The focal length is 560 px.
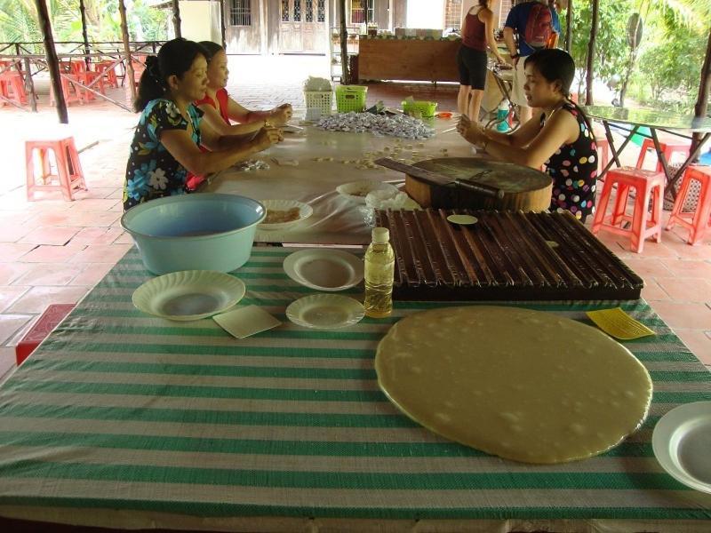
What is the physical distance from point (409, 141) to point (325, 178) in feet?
2.55

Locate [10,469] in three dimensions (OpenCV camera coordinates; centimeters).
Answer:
(-46, 27, 74)

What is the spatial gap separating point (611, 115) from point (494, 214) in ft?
9.63

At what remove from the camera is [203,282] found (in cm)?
118

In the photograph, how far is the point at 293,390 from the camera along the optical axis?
902 millimetres

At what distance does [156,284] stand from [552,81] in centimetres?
180

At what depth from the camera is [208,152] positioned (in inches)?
86.7

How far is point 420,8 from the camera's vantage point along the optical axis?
1495cm

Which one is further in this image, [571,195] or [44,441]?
[571,195]

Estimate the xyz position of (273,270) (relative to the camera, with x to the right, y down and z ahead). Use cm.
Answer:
(-20, 1, 133)

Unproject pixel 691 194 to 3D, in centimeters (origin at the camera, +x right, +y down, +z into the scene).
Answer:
(231, -50, 385)

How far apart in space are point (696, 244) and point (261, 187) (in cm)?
304

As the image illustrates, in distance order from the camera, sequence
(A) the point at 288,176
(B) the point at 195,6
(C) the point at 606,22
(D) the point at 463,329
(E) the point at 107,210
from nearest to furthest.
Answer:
(D) the point at 463,329, (A) the point at 288,176, (E) the point at 107,210, (C) the point at 606,22, (B) the point at 195,6

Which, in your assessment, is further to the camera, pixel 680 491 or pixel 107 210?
pixel 107 210

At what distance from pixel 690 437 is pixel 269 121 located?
7.96 feet

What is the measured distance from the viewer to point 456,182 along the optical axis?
158 centimetres

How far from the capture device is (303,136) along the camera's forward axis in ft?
9.46

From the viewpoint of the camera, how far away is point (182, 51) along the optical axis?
79.7 inches

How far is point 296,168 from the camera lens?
2.28 m

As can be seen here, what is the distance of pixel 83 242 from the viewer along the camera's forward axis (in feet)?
11.7

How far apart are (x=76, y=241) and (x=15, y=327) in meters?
1.12

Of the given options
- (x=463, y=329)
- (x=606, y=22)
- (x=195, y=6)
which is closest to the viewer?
(x=463, y=329)

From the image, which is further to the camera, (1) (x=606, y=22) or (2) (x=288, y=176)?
(1) (x=606, y=22)
